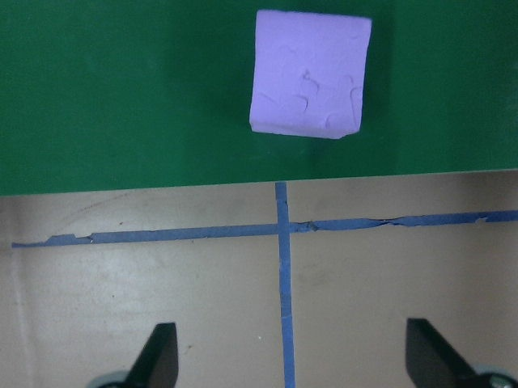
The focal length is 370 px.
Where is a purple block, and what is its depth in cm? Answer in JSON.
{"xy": [310, 54], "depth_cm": 20.1}
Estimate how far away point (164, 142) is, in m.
0.258
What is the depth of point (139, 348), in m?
0.359
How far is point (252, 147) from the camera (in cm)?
25.8
